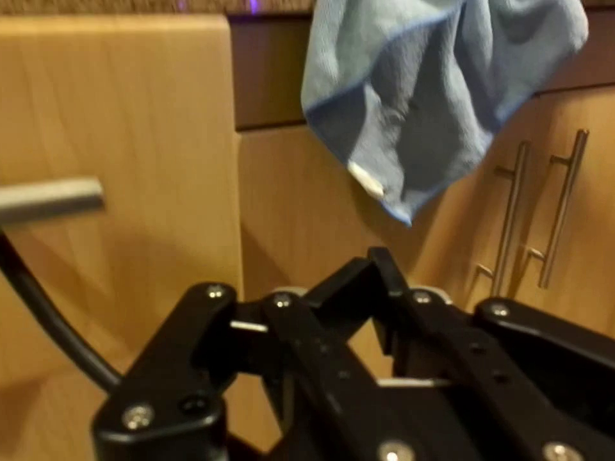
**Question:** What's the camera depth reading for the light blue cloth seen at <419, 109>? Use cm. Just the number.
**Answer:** 41.0

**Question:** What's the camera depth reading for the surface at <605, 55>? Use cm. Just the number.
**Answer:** 55.0

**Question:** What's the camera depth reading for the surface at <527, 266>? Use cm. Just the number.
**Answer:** 64.1

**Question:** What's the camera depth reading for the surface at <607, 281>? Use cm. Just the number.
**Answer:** 76.0

